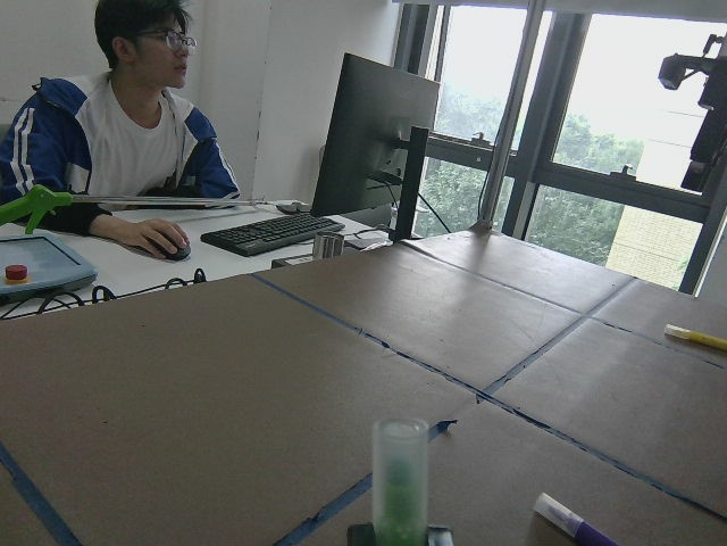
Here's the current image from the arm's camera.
How far is the point at x=117, y=91 from the desk near x=231, y=221?
Answer:
0.412 metres.
If I'm looking through this camera, how far away is the desk near x=231, y=221?
Answer:
1.427 metres.
Let me know the depth of the point at x=625, y=366.
Answer:
0.721 metres.
Determine whether the point at x=606, y=333 or the point at x=53, y=373 is closer to the camera.
Answer:
The point at x=53, y=373.
Q: distance between the point at x=299, y=425 and the point at x=53, y=373?
Answer:
0.230 metres.
Compare the point at x=119, y=381 with the point at x=117, y=91: which one is closer to the camera?
Answer:
The point at x=119, y=381.
